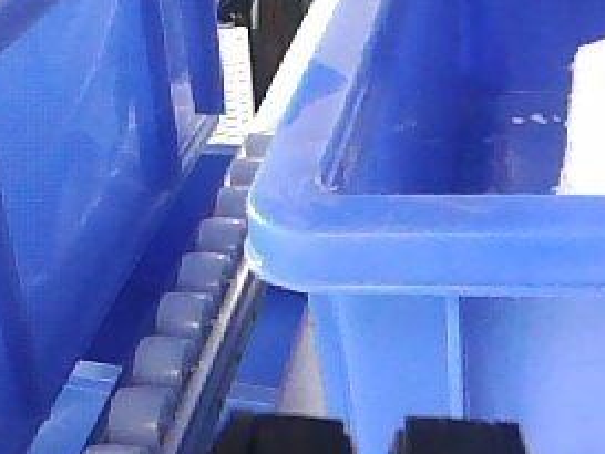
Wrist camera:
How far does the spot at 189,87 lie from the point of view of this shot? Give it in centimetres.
61.5 cm
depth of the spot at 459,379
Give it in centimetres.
24.4 cm
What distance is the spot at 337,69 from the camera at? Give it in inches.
11.3 in
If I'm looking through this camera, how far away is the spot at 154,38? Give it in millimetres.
541 mm
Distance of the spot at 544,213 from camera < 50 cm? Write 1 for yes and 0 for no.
1
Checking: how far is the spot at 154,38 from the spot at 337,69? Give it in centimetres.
27.1 cm
